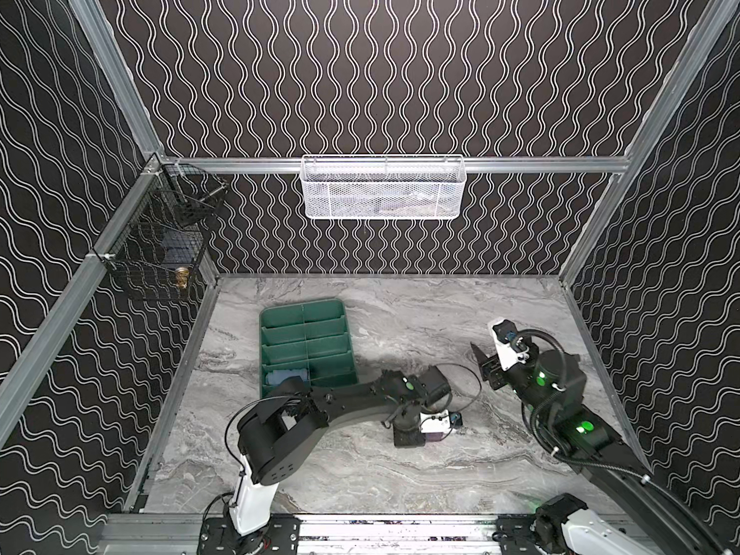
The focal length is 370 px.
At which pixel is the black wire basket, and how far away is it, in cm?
(160, 244), 93.9 cm
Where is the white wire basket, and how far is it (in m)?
(330, 191), 0.874 m
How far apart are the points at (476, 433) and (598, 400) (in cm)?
33.9
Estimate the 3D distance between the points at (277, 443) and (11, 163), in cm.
57.3
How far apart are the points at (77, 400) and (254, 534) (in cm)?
41.4
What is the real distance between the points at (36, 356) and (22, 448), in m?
0.148
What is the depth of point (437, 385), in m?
0.720
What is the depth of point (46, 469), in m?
0.626
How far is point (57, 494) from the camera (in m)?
0.650
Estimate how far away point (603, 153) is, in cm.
94.3
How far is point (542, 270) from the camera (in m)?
1.256
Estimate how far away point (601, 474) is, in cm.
51.9
